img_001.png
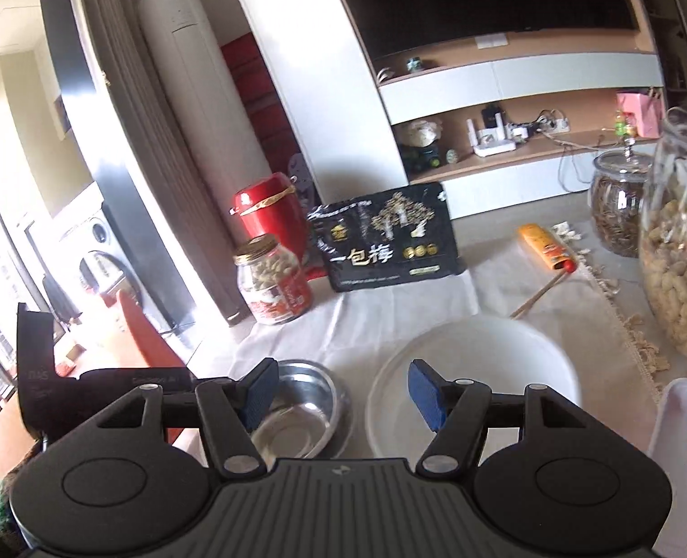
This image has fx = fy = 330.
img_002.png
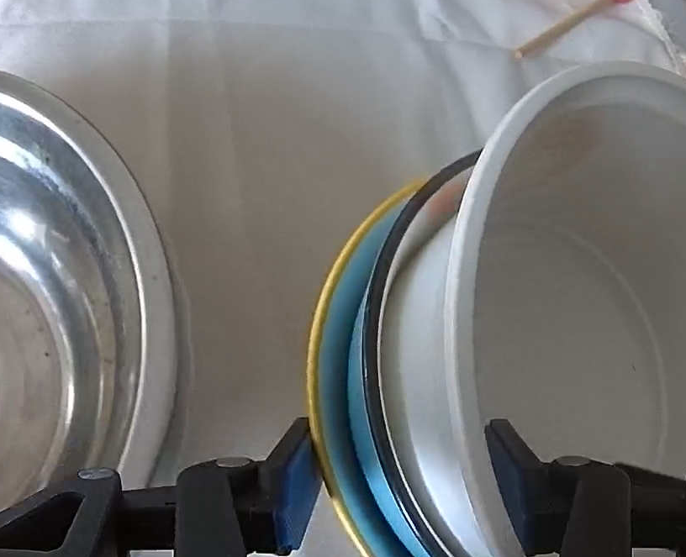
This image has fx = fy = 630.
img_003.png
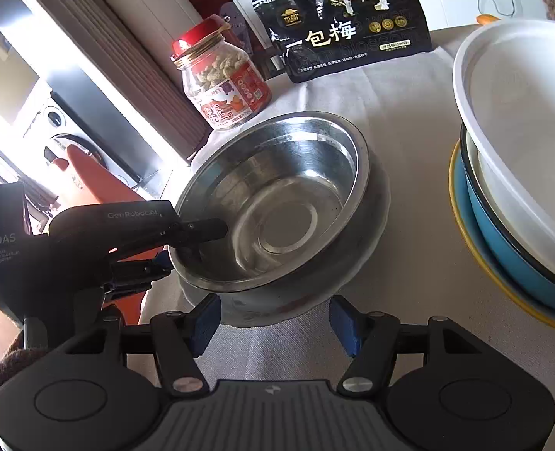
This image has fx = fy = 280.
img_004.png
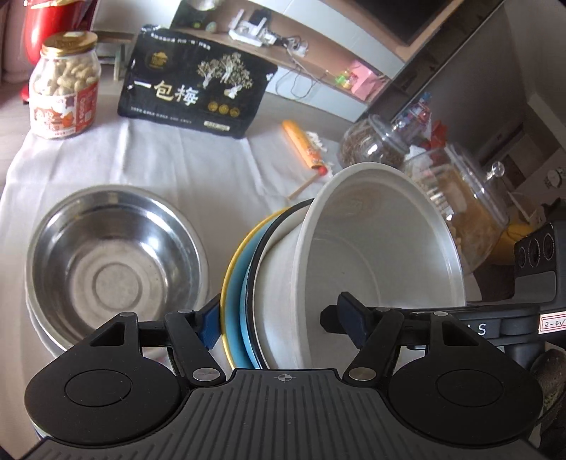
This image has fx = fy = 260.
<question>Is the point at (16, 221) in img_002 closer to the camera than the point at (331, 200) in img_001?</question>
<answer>Yep</answer>
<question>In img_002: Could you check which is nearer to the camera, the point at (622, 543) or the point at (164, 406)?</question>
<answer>The point at (622, 543)</answer>
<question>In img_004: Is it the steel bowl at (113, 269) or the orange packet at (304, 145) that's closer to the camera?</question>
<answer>The steel bowl</answer>
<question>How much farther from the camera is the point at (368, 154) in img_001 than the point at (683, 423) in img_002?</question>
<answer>140.6 cm</answer>
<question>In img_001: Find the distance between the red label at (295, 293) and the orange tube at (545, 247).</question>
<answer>Approximately 44.4 cm</answer>
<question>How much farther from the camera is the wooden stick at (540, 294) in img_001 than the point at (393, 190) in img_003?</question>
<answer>18.9 cm</answer>
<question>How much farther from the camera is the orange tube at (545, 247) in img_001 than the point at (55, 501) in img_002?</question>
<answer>40.2 cm</answer>
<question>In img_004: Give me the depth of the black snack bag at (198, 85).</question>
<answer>Approximately 36.7 cm</answer>
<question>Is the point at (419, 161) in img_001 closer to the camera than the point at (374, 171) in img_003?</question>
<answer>Nope</answer>
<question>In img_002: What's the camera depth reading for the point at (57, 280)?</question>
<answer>Approximately 19.8 cm</answer>
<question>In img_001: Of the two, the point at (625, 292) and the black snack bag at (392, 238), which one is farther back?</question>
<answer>The black snack bag at (392, 238)</answer>
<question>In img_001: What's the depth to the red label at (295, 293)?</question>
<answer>Approximately 60.4 cm</answer>
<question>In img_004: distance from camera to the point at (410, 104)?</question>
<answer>Approximately 232.6 cm</answer>
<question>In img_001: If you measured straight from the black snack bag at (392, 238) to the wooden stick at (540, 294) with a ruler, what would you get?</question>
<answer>Approximately 25.6 cm</answer>
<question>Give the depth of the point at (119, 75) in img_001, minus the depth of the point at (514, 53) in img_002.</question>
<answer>71.3 cm</answer>
